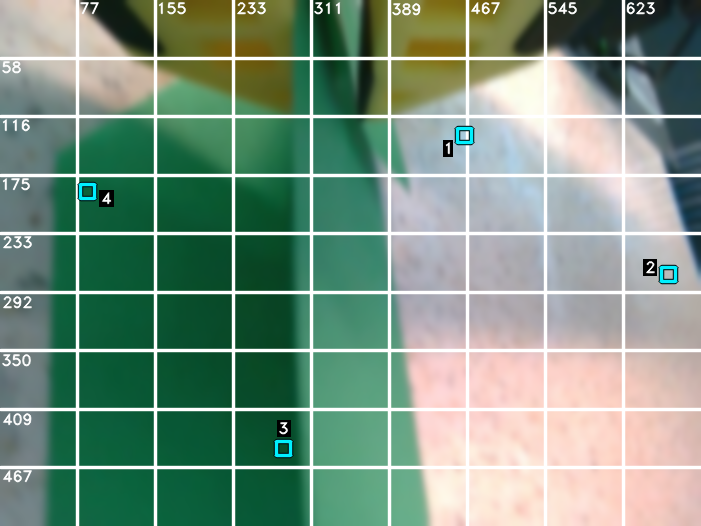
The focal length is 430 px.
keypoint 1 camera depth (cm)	20
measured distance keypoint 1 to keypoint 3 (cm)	17
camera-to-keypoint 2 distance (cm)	40
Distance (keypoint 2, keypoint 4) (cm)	48
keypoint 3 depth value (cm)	9
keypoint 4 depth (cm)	9
